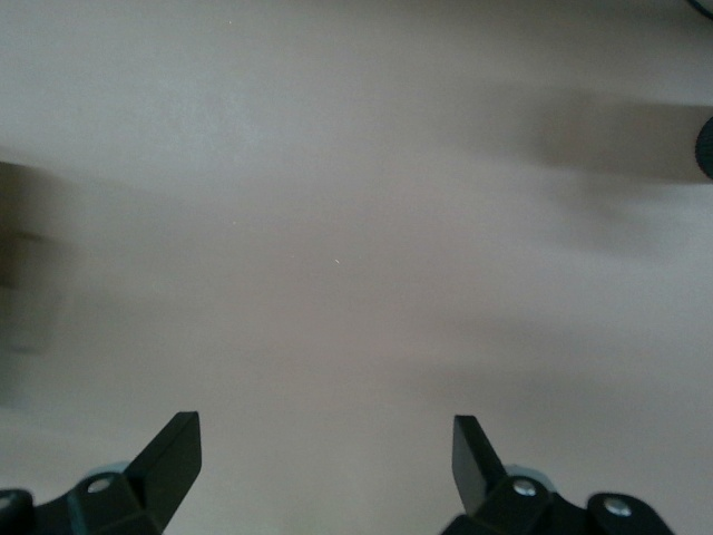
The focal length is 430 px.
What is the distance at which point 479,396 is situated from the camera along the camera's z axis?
2.014ft

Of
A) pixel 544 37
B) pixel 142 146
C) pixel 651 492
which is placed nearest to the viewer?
pixel 544 37

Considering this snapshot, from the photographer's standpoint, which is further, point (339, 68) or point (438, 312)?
point (438, 312)

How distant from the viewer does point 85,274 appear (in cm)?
60.5

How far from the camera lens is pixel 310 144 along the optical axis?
1.856 ft

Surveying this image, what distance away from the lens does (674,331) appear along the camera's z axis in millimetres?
589

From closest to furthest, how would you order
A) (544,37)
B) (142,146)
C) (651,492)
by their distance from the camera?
(544,37) → (142,146) → (651,492)

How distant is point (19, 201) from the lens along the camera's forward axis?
0.590 metres

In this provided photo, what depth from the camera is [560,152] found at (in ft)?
1.825

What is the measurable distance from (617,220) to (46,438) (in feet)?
2.897

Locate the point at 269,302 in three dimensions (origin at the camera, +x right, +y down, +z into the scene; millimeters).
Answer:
(-126, 47, 602)

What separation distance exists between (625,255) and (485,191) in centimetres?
21.0

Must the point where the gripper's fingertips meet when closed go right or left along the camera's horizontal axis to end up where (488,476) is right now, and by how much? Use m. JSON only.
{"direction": "right", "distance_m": 0.045}

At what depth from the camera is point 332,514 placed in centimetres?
65.2

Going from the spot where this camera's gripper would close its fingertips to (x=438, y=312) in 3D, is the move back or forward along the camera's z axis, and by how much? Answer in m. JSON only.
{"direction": "forward", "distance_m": 0.432}

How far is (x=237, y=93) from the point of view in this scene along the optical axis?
0.558 meters

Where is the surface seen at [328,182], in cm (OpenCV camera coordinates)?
(-4.1, -11.5, 57.3)

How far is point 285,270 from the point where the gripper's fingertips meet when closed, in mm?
443

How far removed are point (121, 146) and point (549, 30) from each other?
0.574 meters

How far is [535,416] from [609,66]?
478 mm

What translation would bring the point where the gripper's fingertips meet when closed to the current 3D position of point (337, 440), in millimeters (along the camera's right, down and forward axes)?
(-22, 193, 469)

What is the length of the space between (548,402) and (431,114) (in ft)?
1.419

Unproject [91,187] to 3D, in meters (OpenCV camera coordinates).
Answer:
(-0.366, -0.111, 0.584)

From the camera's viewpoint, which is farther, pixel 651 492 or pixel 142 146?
pixel 651 492

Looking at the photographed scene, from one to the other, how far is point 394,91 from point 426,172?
0.359 ft

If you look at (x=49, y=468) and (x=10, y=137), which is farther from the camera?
(x=49, y=468)

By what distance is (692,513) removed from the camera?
2.069 ft
